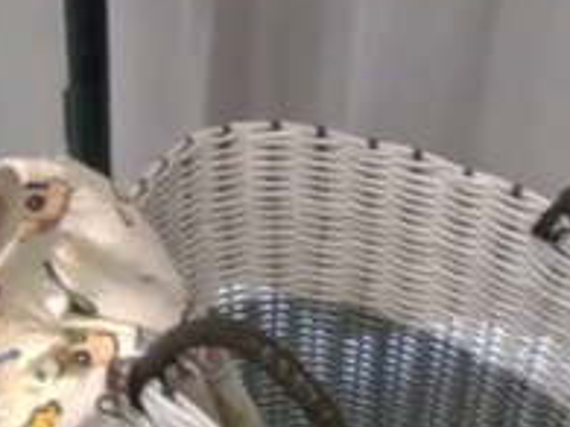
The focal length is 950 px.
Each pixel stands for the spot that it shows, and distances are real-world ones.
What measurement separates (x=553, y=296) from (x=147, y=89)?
49.5 centimetres

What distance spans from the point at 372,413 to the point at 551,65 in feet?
1.741

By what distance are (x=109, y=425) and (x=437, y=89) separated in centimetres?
71.4

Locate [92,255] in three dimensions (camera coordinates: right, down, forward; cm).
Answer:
(-8.6, 1.8, 41.9)

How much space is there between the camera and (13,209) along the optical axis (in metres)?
0.409

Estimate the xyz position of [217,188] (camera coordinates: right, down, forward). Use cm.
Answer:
(-5.0, -1.9, 68.4)

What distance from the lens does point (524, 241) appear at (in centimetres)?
62.4

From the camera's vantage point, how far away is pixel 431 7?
1005 millimetres

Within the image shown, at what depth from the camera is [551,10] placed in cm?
105.5

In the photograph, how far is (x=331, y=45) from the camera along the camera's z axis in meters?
1.002

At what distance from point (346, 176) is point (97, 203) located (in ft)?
0.998

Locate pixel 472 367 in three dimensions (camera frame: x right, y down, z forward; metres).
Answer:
(0.136, 0.112, 0.704)

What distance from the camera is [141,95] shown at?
96.2 cm

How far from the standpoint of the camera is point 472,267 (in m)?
0.666

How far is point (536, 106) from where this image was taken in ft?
3.767

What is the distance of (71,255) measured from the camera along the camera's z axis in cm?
41.8
